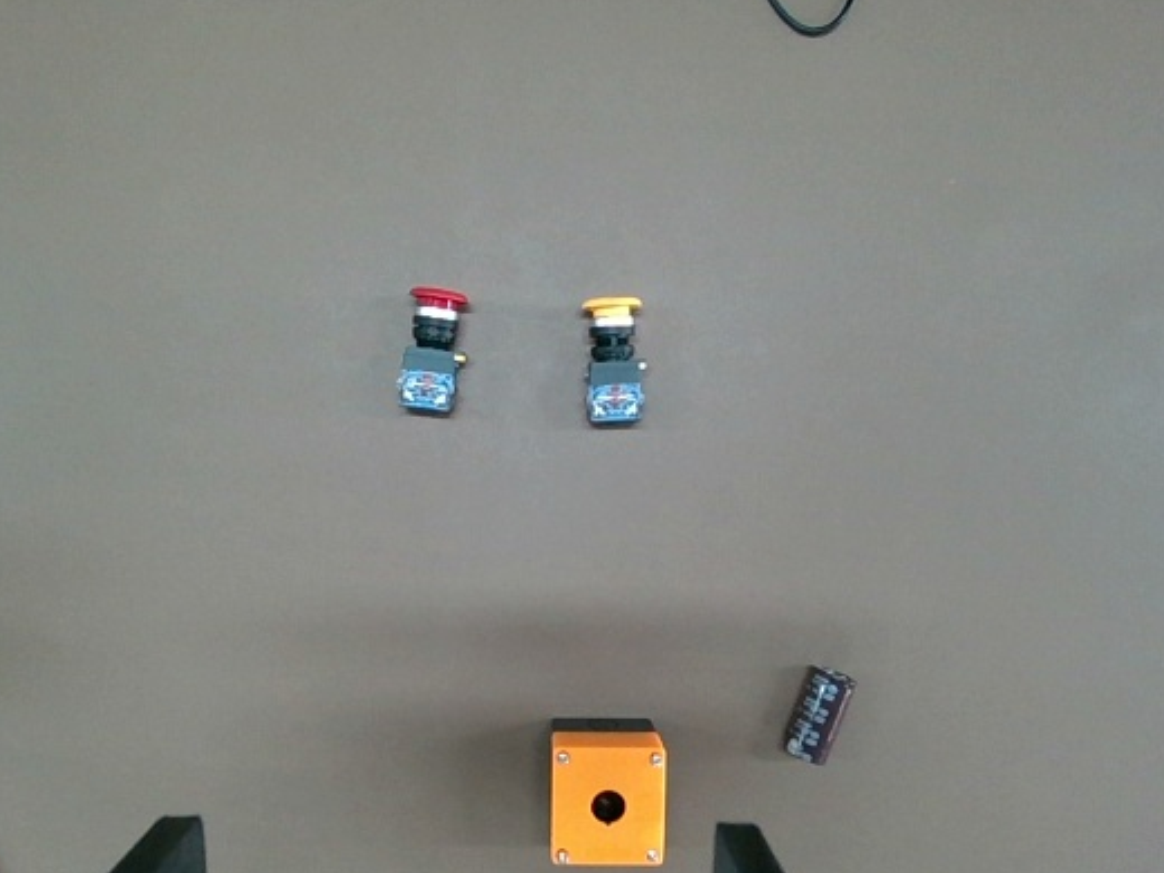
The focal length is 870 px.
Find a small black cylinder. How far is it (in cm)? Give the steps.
Pixel: (822, 715)
Endpoints: (799, 759), (834, 669)
Size in pixels = √((834 - 799)² + (759 - 669)²) = 97 px
Physical size ≈ 6.5 cm
Distance = focal length × physical size / size in pixels = 870 × 6.5 / 97 = 58.3 cm
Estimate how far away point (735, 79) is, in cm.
56.7
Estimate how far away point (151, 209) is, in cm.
57.9
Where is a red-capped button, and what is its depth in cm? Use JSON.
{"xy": [435, 350], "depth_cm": 55.7}
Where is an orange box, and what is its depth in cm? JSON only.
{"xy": [609, 798], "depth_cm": 56.6}
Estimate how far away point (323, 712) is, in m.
0.61
